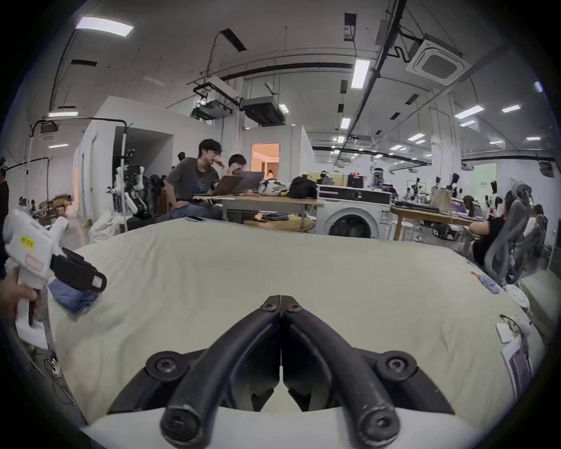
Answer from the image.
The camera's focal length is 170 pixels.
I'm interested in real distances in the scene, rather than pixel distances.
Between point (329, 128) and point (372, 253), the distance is 27.8 feet.
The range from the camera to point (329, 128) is 23.8 feet.
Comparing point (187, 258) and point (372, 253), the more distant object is point (372, 253).
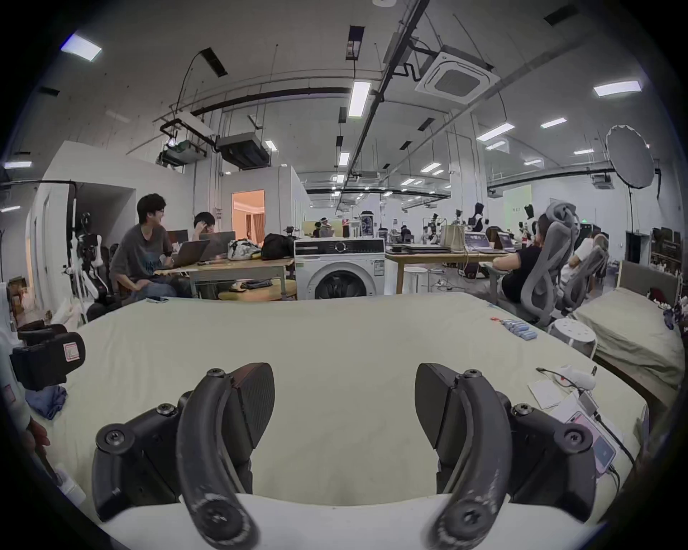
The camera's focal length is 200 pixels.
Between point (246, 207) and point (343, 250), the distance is 20.3 feet.
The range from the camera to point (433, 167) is 20.8 feet.
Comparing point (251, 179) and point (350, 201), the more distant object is point (350, 201).
